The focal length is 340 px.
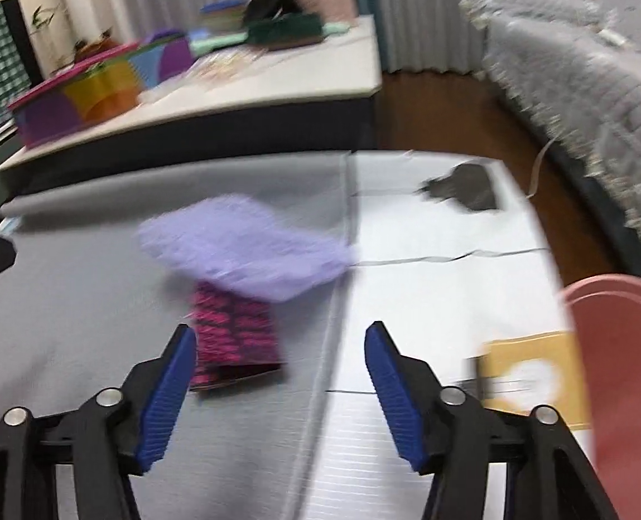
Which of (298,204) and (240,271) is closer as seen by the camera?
(240,271)

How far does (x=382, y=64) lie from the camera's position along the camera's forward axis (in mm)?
1795

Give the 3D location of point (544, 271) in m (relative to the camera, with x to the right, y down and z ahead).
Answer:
(0.152, 0.009, 0.195)

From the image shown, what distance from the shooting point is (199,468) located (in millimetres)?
148

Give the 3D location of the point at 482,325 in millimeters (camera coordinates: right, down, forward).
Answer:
(95, 38, 182)

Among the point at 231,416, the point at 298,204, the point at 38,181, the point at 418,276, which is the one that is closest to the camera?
the point at 231,416

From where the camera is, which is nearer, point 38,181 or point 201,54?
point 38,181

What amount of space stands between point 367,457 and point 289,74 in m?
0.348

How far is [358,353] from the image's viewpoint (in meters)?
0.191

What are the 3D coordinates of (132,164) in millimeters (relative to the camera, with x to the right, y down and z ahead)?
(-204, -104, 324)

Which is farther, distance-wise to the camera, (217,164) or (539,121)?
(539,121)

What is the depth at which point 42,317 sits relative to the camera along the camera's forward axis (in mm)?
239

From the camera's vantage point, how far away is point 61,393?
0.181 meters

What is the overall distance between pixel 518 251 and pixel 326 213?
0.503 feet

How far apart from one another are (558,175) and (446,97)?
2.576ft

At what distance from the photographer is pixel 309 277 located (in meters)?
0.207

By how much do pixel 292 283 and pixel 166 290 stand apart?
4.57 inches

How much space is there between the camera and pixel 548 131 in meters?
0.791

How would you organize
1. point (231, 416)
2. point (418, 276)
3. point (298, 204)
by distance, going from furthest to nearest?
point (298, 204) → point (418, 276) → point (231, 416)

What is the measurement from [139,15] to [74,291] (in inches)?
92.63

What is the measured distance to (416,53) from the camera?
174.6cm

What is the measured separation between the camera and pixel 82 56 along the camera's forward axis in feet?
1.305

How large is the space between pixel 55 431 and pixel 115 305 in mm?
212
